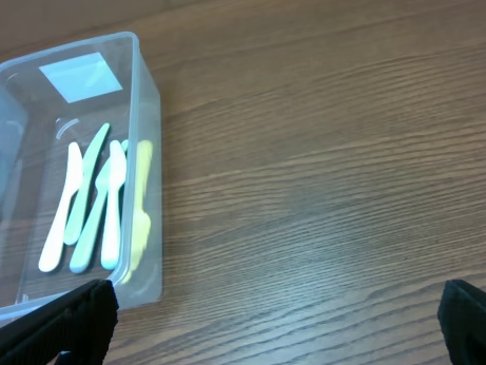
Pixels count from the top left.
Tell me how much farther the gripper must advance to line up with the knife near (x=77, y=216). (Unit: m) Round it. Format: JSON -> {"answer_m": 0.26}
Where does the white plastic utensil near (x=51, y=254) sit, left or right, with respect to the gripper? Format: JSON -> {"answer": "left"}
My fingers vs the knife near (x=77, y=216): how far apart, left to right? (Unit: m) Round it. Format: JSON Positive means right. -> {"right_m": -0.23}
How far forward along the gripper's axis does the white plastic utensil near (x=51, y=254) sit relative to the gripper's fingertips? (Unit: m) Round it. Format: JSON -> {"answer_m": 0.23}
